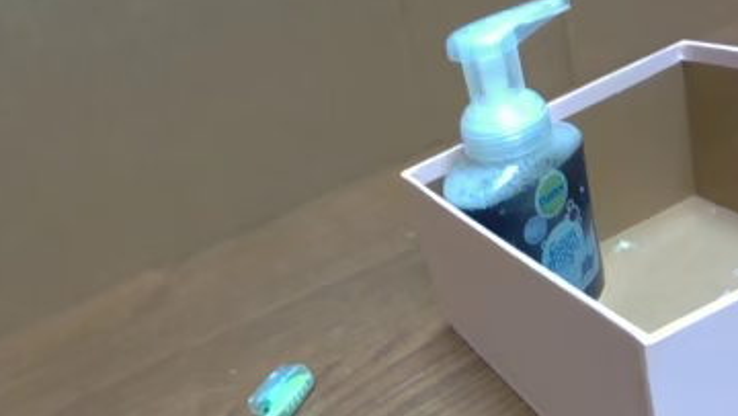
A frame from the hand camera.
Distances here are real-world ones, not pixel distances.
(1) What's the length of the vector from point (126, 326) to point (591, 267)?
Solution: roughly 36.1 cm
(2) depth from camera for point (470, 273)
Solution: roughly 32.3 cm
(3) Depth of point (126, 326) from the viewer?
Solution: roughly 52.5 cm
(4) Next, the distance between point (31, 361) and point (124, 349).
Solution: roughly 9.5 cm
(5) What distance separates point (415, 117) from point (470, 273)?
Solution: roughly 33.2 cm
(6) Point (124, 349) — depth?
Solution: roughly 49.5 cm
